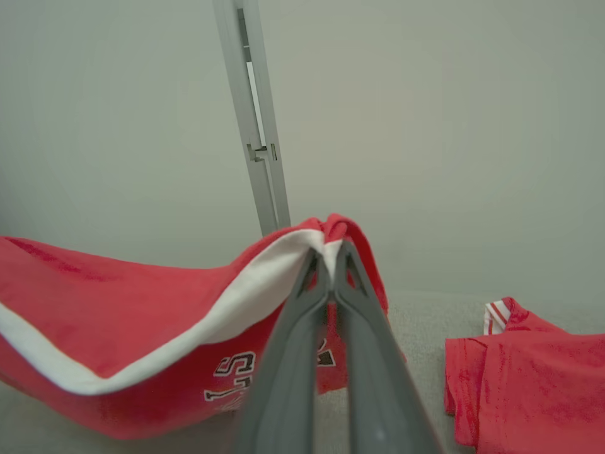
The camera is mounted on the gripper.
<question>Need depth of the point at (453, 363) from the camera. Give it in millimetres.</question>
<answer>About 254mm from the camera.</answer>
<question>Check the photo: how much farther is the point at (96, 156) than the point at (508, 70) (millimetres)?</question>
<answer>By about 315mm.</answer>
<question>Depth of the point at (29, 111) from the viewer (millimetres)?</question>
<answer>Roughly 788mm from the viewpoint.</answer>
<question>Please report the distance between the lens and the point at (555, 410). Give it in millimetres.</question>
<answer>Approximately 199mm.</answer>
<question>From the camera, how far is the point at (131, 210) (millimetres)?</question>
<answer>It's about 838mm away.</answer>
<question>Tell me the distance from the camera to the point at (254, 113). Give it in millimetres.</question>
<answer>I'd say 634mm.</answer>
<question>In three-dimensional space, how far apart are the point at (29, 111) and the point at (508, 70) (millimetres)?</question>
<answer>Around 1064mm.</answer>
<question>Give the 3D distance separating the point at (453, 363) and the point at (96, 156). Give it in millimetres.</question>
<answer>~881mm</answer>
